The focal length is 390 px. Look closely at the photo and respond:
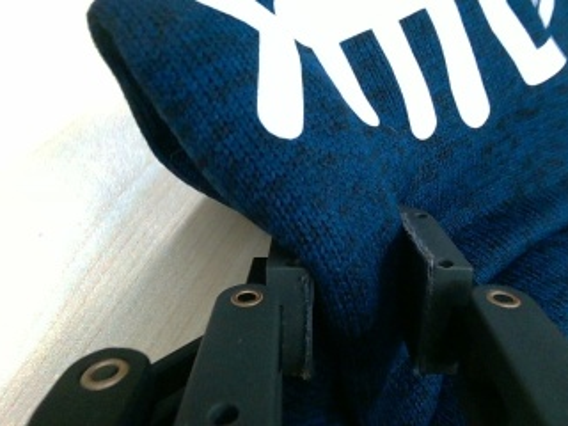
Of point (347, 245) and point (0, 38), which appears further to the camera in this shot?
point (0, 38)

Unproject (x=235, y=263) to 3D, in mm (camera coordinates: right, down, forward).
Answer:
(-17, 18, 137)

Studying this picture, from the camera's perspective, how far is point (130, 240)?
0.429ft

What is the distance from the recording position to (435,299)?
0.073m

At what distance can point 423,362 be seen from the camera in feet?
0.258

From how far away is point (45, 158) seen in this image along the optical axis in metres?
0.131

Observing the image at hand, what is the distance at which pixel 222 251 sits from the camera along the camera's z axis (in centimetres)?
13.7

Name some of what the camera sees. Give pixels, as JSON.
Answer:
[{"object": "blue knitted garment", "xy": [437, 151]}]

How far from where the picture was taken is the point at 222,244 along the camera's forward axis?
0.138 meters

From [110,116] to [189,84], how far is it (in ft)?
0.262

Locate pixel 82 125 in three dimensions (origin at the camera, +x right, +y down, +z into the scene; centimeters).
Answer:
(-6.8, -3.0, 13.7)

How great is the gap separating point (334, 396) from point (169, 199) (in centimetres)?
8.5

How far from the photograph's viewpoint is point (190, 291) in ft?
0.429

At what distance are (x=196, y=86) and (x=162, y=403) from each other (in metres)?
0.056

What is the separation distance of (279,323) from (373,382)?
40mm

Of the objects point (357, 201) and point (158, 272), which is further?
point (158, 272)

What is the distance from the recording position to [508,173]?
141mm

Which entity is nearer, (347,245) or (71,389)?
(71,389)
